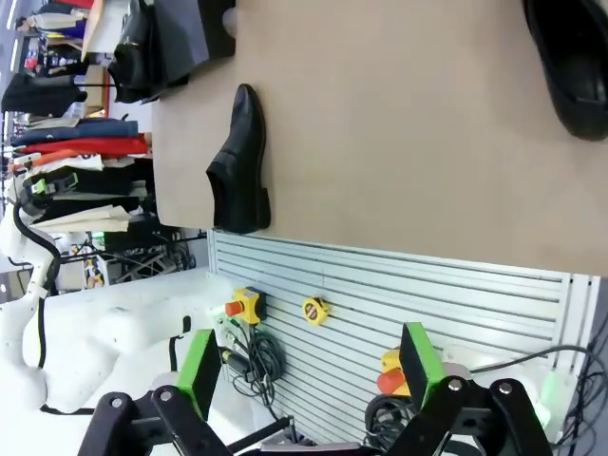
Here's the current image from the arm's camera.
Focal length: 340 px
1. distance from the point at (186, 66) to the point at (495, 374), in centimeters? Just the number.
83.8
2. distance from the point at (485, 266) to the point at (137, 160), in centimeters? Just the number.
186.2
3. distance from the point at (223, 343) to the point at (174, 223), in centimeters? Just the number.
39.2
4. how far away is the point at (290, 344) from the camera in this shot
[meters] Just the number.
0.870
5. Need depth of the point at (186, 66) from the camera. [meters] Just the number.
0.667
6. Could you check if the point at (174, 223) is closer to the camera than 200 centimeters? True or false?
True.
